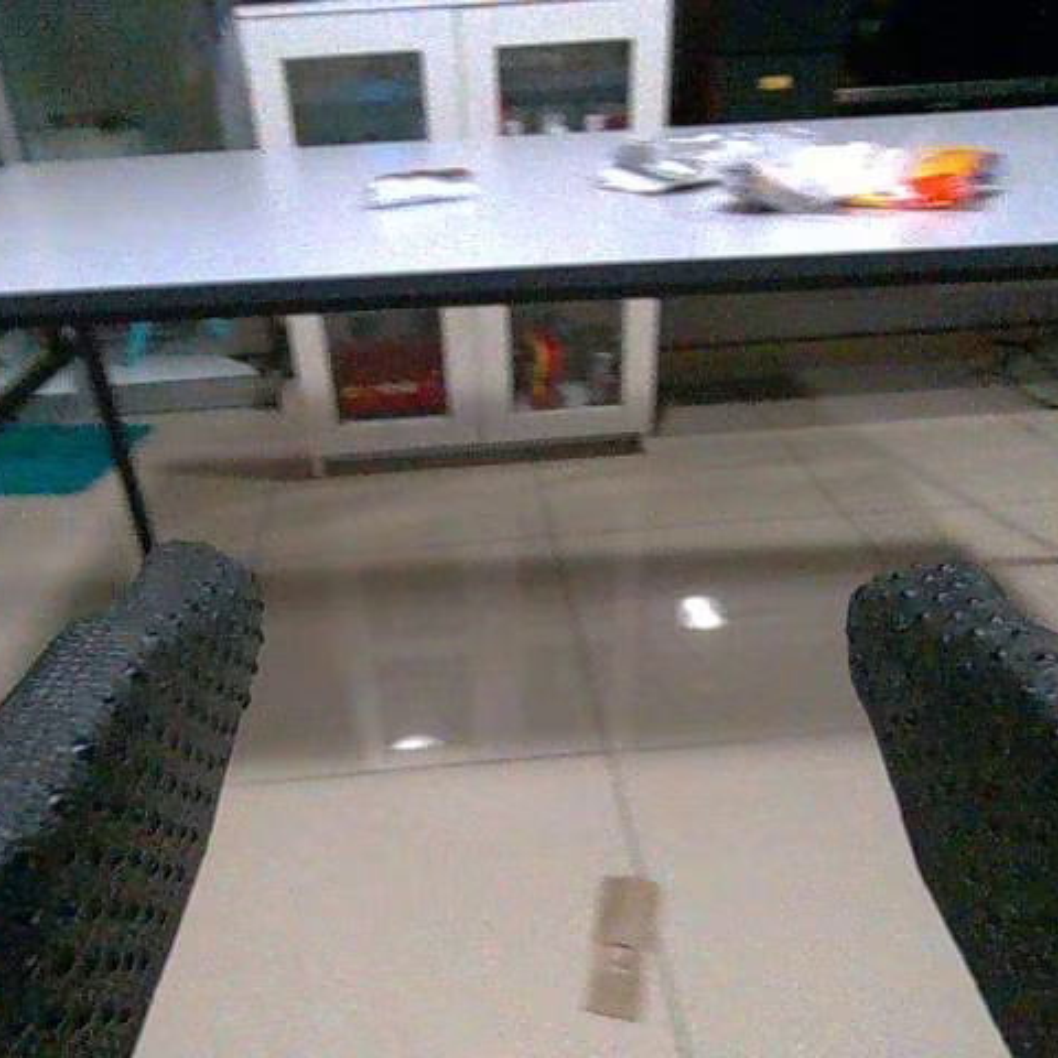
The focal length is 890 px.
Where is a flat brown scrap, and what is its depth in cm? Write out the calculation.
Position in the image: (613, 942)
Endpoints: (594, 943), (653, 950)
Size in the image = sqrt((653 - 594)^2 + (950 - 943)^2) = 59 px
True size: about 6.3 cm
Distance from the camera = focal length * true size / size in the image = 890 * 6.3 / 59 = 95.0 cm
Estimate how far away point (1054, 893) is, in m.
0.067
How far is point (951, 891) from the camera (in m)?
0.084
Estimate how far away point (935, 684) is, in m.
0.084
